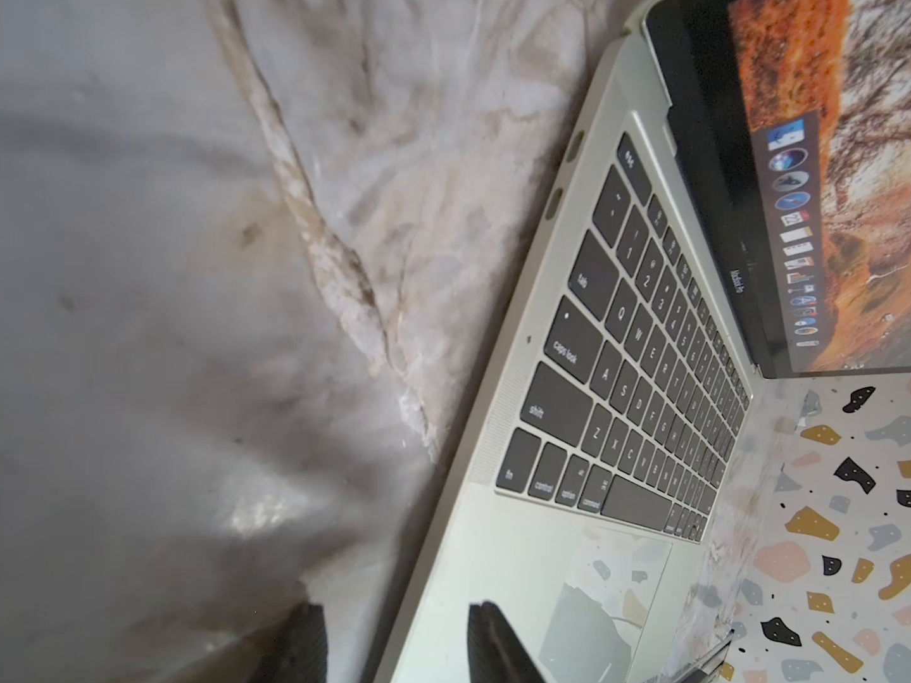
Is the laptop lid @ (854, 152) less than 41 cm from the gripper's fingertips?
yes
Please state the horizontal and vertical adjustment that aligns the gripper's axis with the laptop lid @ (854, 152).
14.3 cm right, 8.8 cm up
